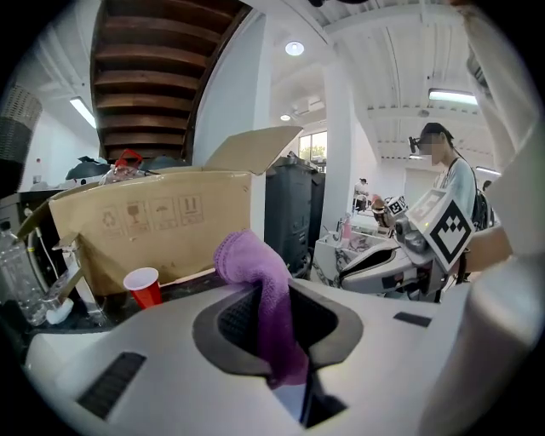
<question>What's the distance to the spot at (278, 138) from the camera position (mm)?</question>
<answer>419 millimetres</answer>
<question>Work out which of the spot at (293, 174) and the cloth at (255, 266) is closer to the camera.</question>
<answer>The cloth at (255, 266)</answer>
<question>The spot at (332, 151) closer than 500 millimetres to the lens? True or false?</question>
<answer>False</answer>
